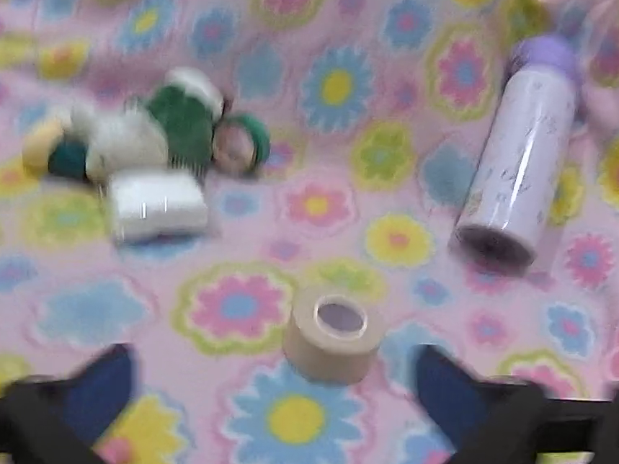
**Question:** Does the beige tape roll at pixel (331, 338) fit in 2 centimeters of space side to side? (yes/no)
**Answer:** no

**Question:** Give the depth of the beige tape roll at pixel (331, 338) relative to the camera. I need it in centimetres. Just the number.
**Answer:** 25.2

